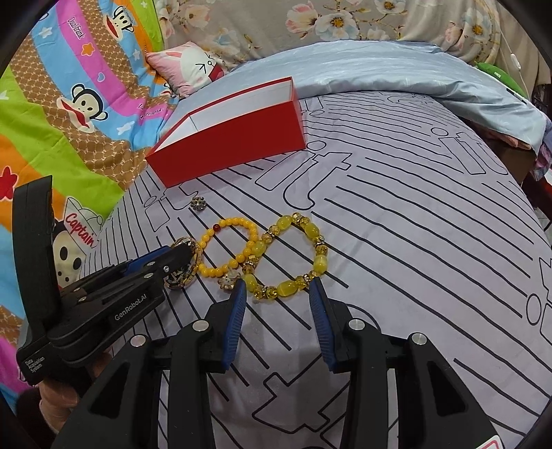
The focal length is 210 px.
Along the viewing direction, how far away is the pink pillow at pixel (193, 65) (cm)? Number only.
74.2

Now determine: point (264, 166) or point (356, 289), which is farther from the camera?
point (264, 166)

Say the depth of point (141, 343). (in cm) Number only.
6.1

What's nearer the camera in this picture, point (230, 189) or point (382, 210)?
point (382, 210)

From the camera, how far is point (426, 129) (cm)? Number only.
20.9

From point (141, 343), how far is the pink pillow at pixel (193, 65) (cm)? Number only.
114.4

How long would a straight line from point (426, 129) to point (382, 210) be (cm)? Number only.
17.1

